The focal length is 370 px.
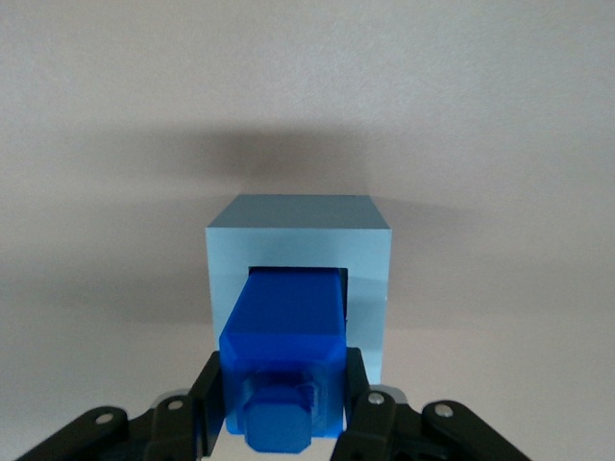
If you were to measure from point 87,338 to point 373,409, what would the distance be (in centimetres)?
26.8

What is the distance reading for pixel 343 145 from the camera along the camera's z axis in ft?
0.789

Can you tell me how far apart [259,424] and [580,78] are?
265 millimetres

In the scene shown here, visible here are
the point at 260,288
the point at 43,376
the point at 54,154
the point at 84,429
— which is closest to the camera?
the point at 84,429

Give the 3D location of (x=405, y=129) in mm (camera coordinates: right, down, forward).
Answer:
(60, -65, 237)

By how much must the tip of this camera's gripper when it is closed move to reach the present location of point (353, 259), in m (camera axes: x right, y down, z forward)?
(0.030, -0.040, 0.023)

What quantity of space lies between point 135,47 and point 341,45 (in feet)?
0.415

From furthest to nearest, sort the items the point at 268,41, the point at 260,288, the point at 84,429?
the point at 268,41 → the point at 260,288 → the point at 84,429

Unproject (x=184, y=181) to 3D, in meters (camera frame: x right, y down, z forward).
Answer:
(-0.086, -0.034, 0.249)

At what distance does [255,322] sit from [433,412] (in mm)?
72

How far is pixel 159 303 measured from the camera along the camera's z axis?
27.5 cm

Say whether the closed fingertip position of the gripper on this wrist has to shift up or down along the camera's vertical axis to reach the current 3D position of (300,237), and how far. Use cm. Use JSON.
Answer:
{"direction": "up", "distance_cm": 5.0}

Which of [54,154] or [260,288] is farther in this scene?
[54,154]

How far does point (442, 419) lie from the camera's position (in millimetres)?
95

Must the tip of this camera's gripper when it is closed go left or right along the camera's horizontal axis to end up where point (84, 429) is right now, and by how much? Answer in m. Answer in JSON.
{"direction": "left", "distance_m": 0.049}

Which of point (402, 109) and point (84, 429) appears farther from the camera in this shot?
point (402, 109)

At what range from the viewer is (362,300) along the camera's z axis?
7.25 inches

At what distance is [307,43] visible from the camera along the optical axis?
0.733ft

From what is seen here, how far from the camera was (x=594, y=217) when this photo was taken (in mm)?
252

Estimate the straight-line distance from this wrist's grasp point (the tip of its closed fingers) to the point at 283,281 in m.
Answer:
0.036

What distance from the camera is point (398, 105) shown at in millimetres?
233

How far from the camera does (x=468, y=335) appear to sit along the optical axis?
28.0cm

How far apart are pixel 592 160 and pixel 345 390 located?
23.1 cm

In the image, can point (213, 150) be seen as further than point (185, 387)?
No

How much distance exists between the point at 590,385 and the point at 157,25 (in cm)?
40.7

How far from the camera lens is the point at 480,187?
24.7 centimetres

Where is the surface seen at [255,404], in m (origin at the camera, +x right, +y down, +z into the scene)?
(-0.019, 0.057, 0.121)
